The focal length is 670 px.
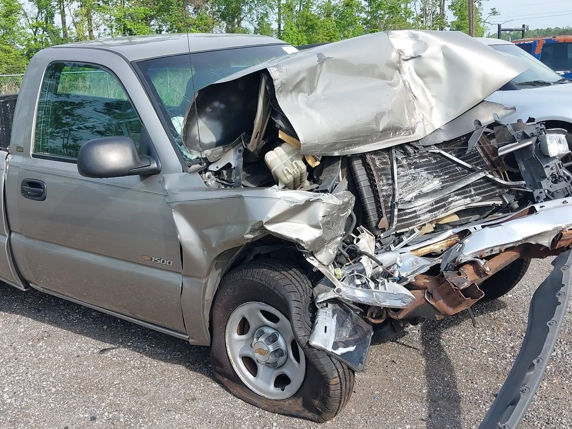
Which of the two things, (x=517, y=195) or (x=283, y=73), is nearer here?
(x=283, y=73)

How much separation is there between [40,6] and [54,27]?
56.1 inches

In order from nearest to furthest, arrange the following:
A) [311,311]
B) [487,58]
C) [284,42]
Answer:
[311,311] → [487,58] → [284,42]

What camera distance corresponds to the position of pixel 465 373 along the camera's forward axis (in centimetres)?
397

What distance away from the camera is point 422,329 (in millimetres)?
4544

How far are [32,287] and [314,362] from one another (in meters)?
2.35

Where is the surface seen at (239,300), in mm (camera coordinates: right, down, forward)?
(-247, 447, 3494)

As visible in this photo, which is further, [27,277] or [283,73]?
[27,277]

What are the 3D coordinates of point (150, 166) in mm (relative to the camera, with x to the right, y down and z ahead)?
(-733, -260, 3573)

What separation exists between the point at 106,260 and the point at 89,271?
189mm

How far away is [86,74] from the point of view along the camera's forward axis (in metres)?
4.12

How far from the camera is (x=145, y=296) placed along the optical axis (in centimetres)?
385

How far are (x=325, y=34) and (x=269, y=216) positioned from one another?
25.0 meters

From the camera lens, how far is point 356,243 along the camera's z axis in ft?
11.4

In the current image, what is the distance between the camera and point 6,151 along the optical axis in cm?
443

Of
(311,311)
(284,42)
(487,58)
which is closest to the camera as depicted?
(311,311)

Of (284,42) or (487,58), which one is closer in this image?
(487,58)

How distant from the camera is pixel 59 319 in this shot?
16.4ft

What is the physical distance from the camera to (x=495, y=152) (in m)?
4.11

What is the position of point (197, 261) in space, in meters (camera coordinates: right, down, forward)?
(-0.47, 0.25, 3.53)

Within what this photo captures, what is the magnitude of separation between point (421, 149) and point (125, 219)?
5.64ft

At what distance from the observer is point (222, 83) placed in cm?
353

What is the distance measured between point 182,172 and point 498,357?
2.21m
